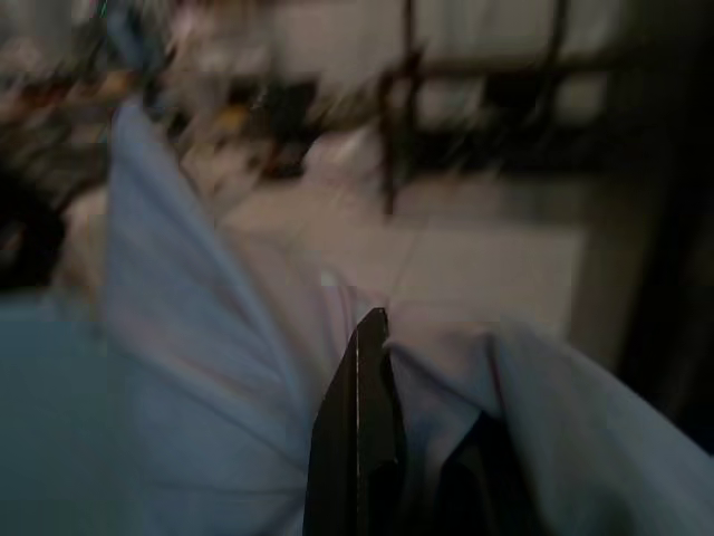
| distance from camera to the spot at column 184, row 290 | 10.6 centimeters. |
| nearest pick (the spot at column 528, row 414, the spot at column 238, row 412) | The spot at column 528, row 414. |
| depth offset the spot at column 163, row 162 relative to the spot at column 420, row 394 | 3.2 centimeters. |
